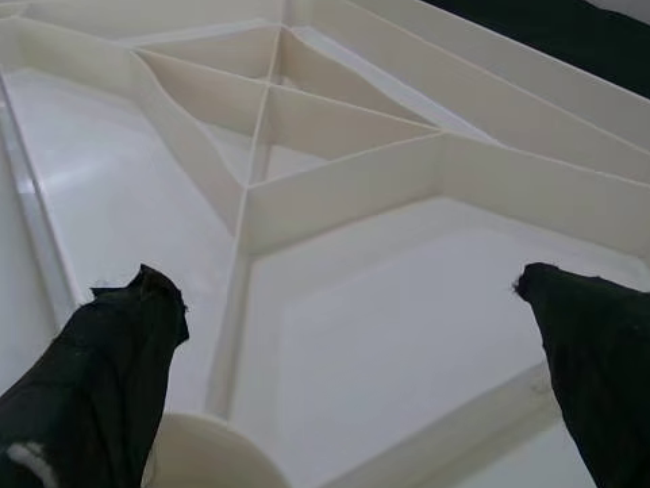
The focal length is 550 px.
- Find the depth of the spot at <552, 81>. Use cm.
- Roughly 33.3 cm.
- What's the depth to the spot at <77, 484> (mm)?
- Roughly 63 mm.
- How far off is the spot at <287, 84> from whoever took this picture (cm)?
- Roughly 35.8 cm.
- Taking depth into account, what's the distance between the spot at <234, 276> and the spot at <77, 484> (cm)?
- Roughly 13.8 cm.
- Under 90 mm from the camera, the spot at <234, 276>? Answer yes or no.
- No.
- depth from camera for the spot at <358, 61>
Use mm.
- Roughly 408 mm.
